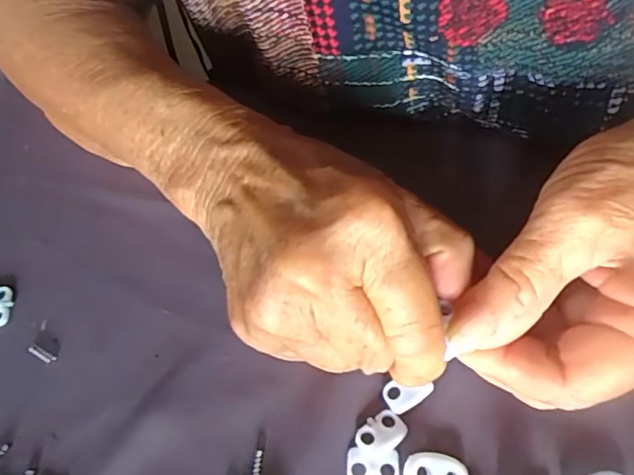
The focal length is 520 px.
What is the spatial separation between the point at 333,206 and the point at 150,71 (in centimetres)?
11.5

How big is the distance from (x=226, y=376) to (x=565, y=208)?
0.142 meters

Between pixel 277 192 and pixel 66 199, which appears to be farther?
pixel 66 199

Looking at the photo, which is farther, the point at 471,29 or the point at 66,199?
the point at 66,199

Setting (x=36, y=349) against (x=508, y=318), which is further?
(x=36, y=349)

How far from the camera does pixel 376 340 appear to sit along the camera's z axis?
0.545 ft

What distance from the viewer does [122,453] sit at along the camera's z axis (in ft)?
0.666

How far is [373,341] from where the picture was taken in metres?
0.167

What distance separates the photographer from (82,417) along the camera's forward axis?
21.1cm

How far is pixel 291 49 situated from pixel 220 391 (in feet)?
0.500

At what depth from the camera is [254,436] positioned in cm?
20.2

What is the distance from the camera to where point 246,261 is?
17.5 centimetres

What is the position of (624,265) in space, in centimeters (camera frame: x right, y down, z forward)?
(9.7, 0.9, 15.9)

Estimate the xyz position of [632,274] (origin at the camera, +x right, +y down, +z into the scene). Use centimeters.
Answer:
(9.8, 1.1, 15.6)

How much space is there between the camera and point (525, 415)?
19.1 cm

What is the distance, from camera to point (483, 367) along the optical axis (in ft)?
0.565

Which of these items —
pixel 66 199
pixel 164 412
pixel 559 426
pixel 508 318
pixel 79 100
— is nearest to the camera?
pixel 508 318

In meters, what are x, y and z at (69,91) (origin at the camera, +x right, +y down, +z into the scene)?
(-0.107, -0.064, 0.233)

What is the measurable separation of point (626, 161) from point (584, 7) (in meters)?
0.061

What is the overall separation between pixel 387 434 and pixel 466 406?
0.032 meters

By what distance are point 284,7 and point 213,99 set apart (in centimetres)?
5.2

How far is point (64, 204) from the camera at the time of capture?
271 mm

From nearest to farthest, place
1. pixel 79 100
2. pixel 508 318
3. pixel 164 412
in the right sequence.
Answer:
pixel 508 318
pixel 164 412
pixel 79 100
